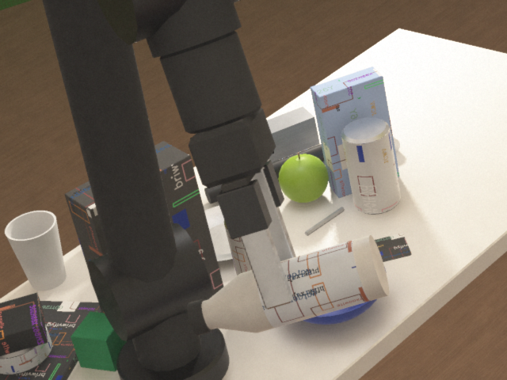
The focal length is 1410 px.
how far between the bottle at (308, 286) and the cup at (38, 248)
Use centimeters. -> About 79 centimetres.
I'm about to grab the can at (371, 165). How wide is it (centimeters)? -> I'd put it at 6 centimetres.
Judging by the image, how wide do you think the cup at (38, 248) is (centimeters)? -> Close to 6 centimetres.
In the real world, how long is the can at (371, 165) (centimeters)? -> Around 13 centimetres, longest side.
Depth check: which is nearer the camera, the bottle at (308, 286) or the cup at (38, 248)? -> The bottle is closer.
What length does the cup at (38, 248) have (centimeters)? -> Somewhere around 11 centimetres.
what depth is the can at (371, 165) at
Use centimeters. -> Maybe 191 centimetres.
